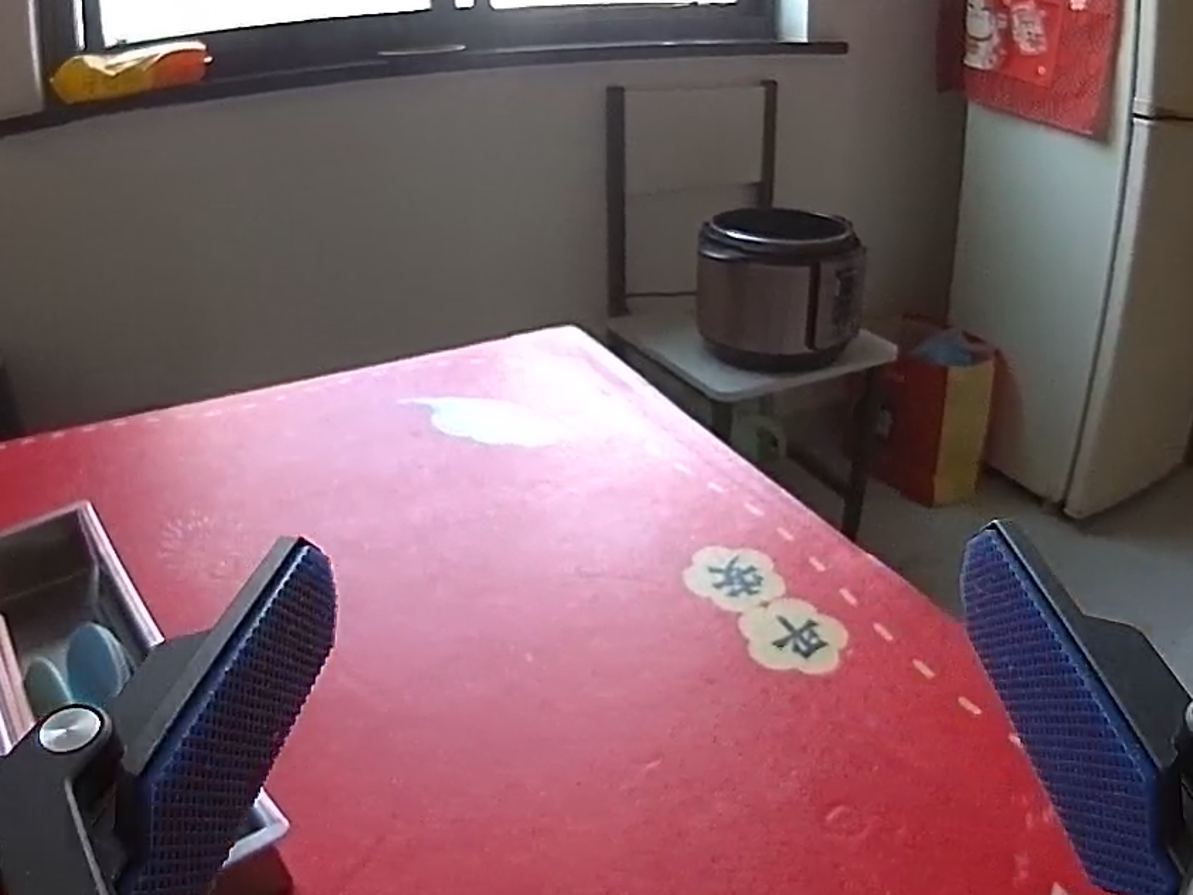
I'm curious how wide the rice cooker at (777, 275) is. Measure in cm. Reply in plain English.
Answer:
roughly 26 cm
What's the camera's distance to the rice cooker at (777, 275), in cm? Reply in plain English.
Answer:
The depth is 132 cm.
